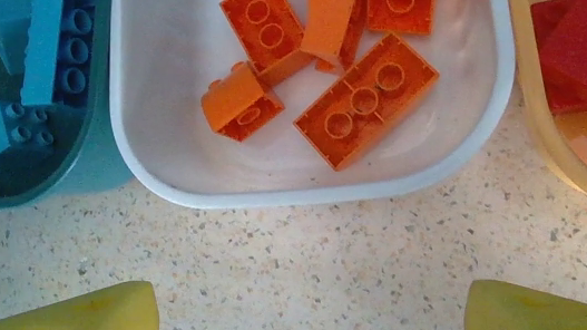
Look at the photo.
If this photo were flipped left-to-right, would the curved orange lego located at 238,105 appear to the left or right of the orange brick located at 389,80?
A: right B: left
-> A
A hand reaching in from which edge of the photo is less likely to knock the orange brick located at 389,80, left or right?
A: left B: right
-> A
